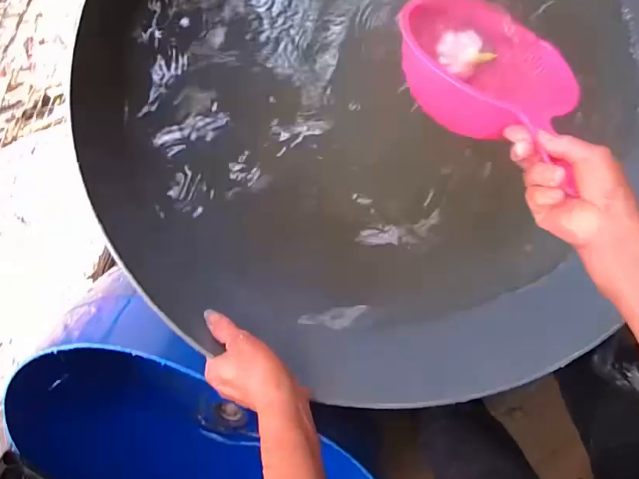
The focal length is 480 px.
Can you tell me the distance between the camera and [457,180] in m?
0.522

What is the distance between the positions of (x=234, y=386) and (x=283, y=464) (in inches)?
3.63

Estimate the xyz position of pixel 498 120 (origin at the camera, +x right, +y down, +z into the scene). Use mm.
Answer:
(165, -114, 418)

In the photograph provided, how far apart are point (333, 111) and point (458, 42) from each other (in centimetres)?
15.3

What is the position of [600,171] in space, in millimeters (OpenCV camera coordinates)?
(209, -52, 312)

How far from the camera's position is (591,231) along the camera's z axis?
1.027 ft

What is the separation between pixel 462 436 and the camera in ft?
1.792

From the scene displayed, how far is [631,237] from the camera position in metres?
0.295

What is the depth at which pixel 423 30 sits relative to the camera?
1.499ft

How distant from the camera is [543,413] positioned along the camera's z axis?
1041mm

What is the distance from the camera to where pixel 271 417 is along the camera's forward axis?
1.222 ft

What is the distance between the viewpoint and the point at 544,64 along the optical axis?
0.442 metres

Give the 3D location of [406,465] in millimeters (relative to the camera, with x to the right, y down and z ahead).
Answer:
(220, 651, 1249)

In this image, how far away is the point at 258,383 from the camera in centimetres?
39.2
